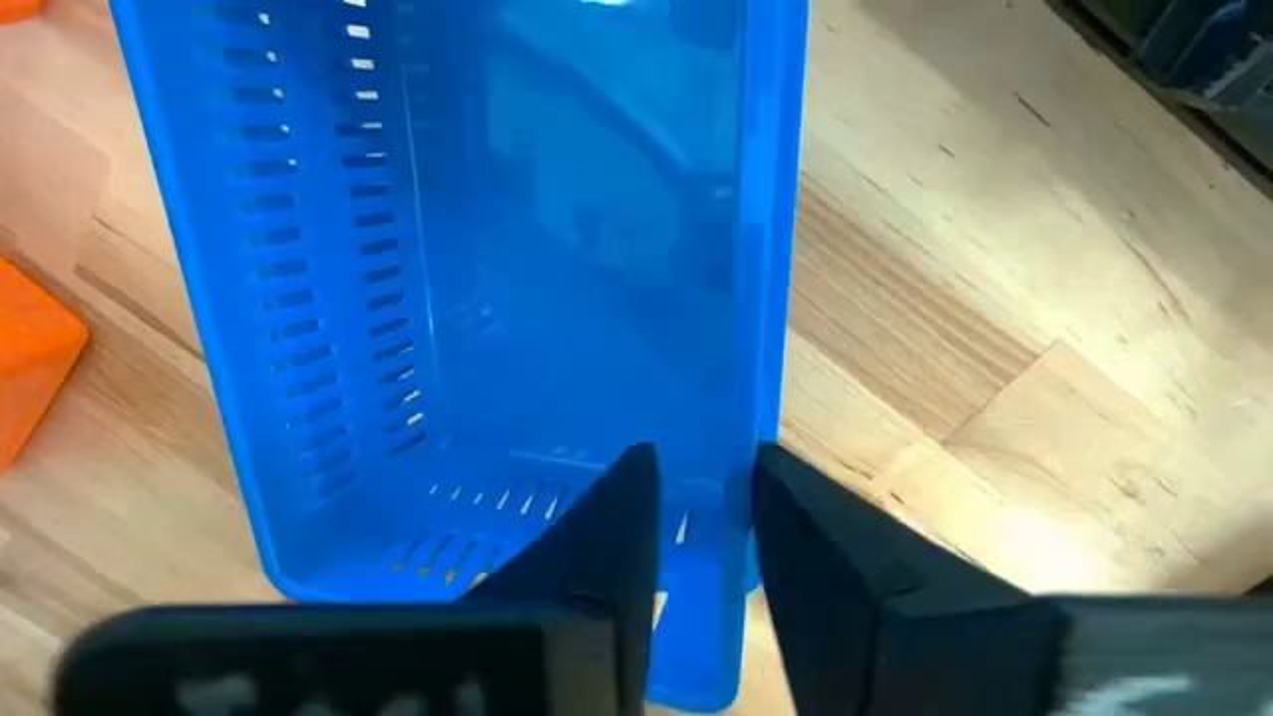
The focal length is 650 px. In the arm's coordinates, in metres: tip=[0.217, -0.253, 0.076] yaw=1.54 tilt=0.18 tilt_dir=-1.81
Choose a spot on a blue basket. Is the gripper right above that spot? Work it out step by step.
Blue basket: at (740, 468)
Spot straight below the gripper: (730, 343)
Offset right in the image ≈ 0.005 m
Offset up in the image ≈ 0.003 m
Image right, in the arm's axes = (cos(yaw), sin(yaw)) = (cos(1.54), sin(1.54)) = (0.031, 1.000)
Image up, in the arm's axes = (-sin(yaw), cos(yaw)) = (-1.000, 0.031)
Move = offset right · image right + offset up · image up = 0.005 · (0.031, 1.000) + 0.003 · (-1.000, 0.031) = (-0.003, 0.005) m
Target = tip + move = (0.217, -0.253) + (-0.003, 0.005) = (0.214, -0.248) m
Length of the move = √((-0.003)² + 0.005²) = 0.006 m
Lined up (within 0.02 m)? 0.006 < 0.02, so yes
